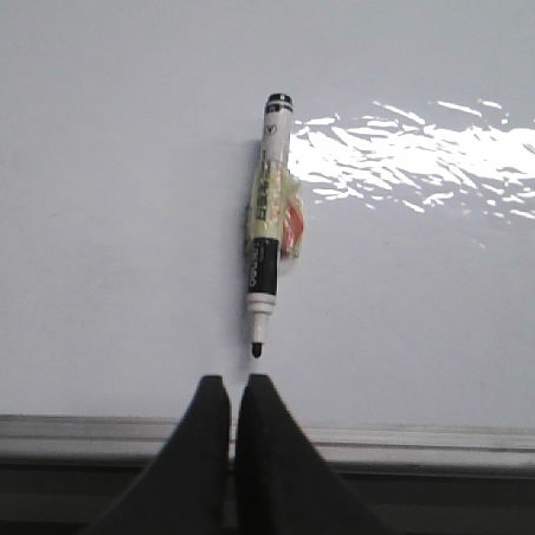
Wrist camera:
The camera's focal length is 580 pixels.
Relative to the TCP, is the marker off to the right?
Yep
Sideways, where's the whiteboard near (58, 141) compared to the fingertips?
Left 9.6 cm
What forward advance puts the fingertips level with the marker?
18.2 cm
The whiteboard: how far in front of the fingers, along the direction the hand points?
23.4 cm
How much higher or lower than the tool line is the whiteboard, as seen by the wrist camera?
Up 1.4 cm
